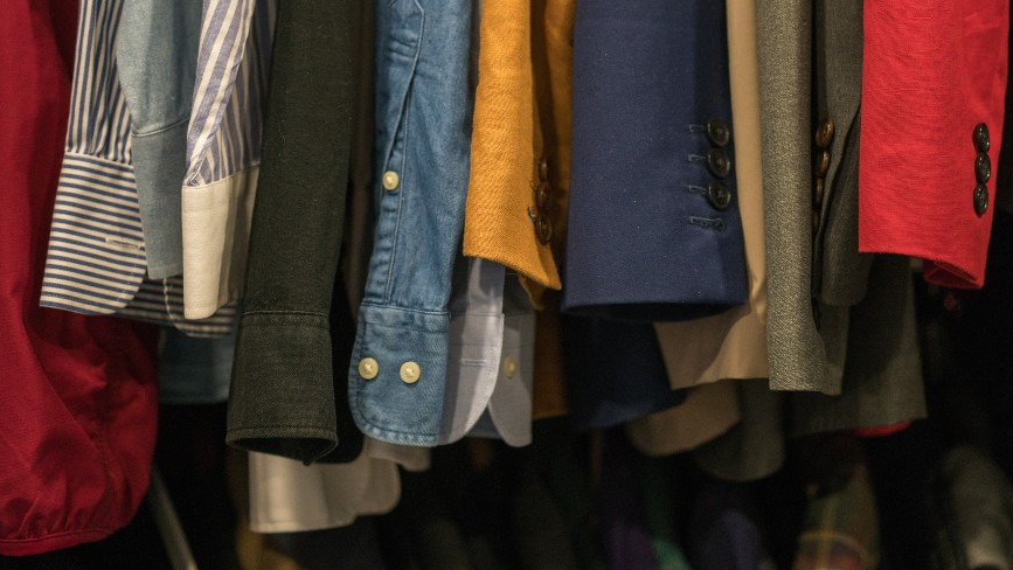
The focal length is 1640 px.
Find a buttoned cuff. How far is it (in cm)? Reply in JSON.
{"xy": [283, 387], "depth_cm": 80.8}
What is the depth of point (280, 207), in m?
0.82
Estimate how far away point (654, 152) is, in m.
0.84
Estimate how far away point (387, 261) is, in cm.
85.0
